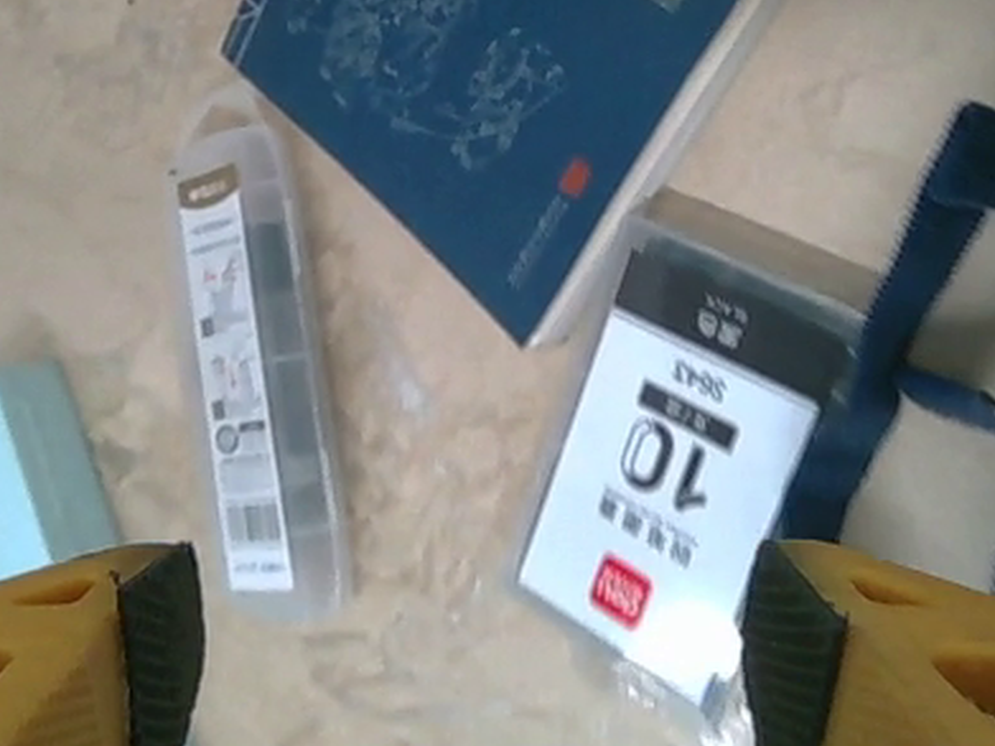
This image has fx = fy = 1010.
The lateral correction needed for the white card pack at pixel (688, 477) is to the right.
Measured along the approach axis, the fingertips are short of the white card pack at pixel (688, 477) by 0.08 m.
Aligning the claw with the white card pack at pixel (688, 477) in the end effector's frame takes 0.04 m to the right and 0.06 m down.
